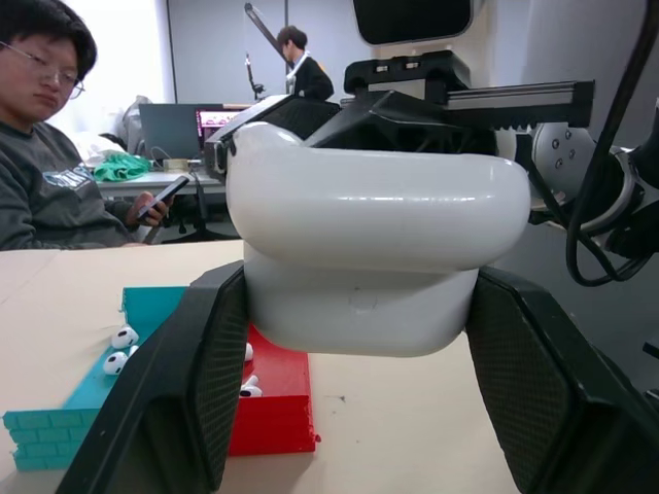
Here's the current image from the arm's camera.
The real-world distance between the person and the case is approximately 1.029 m.
Edge to edge, the case spans 0.045 m.
The camera sees the person at a depth of 0.877 m.
